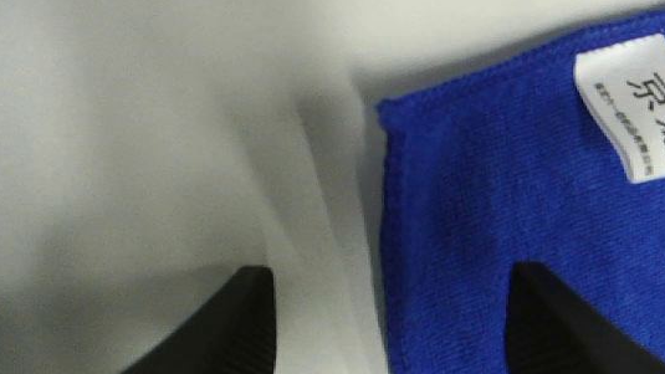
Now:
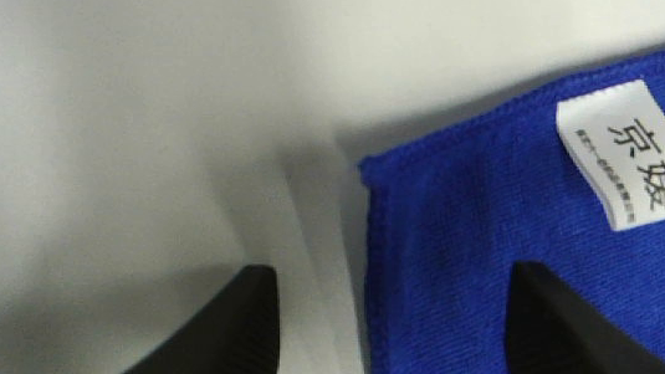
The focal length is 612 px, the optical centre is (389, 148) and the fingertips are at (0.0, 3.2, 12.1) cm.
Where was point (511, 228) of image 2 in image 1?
[526, 181]
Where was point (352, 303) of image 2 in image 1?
[367, 253]
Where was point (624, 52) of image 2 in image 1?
[645, 5]
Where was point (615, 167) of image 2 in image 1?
[634, 120]
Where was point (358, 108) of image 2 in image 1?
[374, 54]
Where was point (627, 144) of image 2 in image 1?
[645, 98]
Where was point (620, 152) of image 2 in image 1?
[639, 105]
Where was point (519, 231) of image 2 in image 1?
[534, 184]
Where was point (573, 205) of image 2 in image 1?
[590, 160]
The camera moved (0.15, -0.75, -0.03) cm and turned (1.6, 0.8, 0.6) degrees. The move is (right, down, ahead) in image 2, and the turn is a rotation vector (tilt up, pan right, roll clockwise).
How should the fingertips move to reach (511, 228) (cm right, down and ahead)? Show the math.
In image 1: (526, 181)
Lens distortion: small
With the camera's turn undone = (526, 181) rotated by (-1.6, -0.8, -0.6) degrees = (518, 197)
Shift in y = 197 − 228 = -31 px
Pixels from centre = 197 − 148 = 49 px
Depth = (focal length × move down − pixels from centre × move ahead) / shift = (612 × (-0.75) − 49 × (-0.03)) / (-31) = (-459 − (-1.47)) / (-31) = -457.53 / (-31) = 14.8 cm
Right of the camera = (x − centre x) × depth / focal length = (511 − 389) × 14.8 / 612 = 3.0 cm
Down from the camera = (y − centre y) × depth / focal length = (228 − 148) × 14.8 / 612 = 1.9 cm
Offset = (right, down, depth) − fingertips = (3.0, 1.9, 14.8) − (0.0, 3.2, 12.1) = (3.0, -1.3, 2.7) cm
Would the fingertips close on that exact spot? no
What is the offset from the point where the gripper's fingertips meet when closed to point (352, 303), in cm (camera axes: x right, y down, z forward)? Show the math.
In image 1: (367, 253)
Lens distortion: small
With the camera's turn undone = (367, 253) rotated by (-1.6, -0.8, -0.6) degrees = (359, 271)
Shift in y = 271 − 303 = -32 px
Pixels from centre = 271 − 148 = 123 px
Depth = (focal length × move down − pixels from centre × move ahead) / shift = (612 × (-0.75) − 123 × (-0.03)) / (-32) = (-459 − (-3.69)) / (-32) = -455.31 / (-32) = 14.2 cm
Right of the camera = (x − centre x) × depth / focal length = (352 − 389) × 14.2 / 612 = -0.9 cm
Down from the camera = (y − centre y) × depth / focal length = (303 − 148) × 14.2 / 612 = 3.6 cm
Offset = (right, down, depth) − fingertips = (-0.9, 3.6, 14.2) − (0.0, 3.2, 12.1) = (-0.9, 0.4, 2.1) cm
Would the fingertips close on that exact spot? no
